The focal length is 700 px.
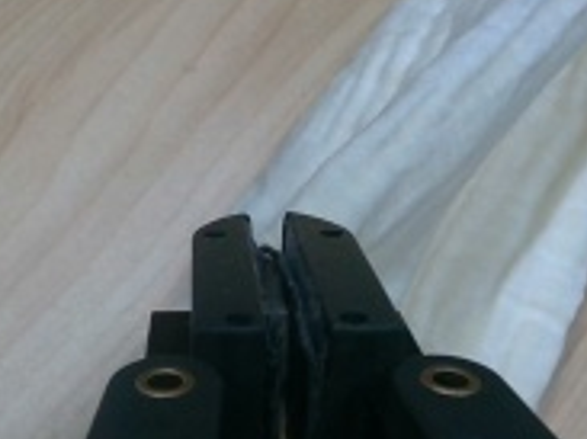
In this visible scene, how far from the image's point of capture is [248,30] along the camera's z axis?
0.210 metres

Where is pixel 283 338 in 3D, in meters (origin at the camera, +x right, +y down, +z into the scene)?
(-0.002, 0.017, 0.097)

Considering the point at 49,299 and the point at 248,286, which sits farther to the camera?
the point at 49,299

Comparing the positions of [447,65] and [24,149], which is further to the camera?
[447,65]

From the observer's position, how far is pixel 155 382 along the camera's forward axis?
0.249ft

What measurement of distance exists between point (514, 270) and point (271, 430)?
10.3 centimetres

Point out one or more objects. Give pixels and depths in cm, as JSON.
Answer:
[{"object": "cloth", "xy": [501, 142], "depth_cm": 19.3}]

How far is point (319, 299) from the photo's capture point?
0.090 metres

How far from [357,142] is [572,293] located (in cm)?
6.3

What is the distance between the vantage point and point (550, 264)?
174mm

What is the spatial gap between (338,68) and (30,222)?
9.6 cm

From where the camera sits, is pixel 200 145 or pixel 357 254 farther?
pixel 200 145

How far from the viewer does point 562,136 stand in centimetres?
19.7

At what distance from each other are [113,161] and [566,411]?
0.405 feet

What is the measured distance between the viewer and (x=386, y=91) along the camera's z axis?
19.9 centimetres

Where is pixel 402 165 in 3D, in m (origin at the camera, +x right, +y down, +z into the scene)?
(0.027, -0.013, 0.183)

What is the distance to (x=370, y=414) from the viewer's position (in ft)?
0.274

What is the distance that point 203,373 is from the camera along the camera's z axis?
76 mm
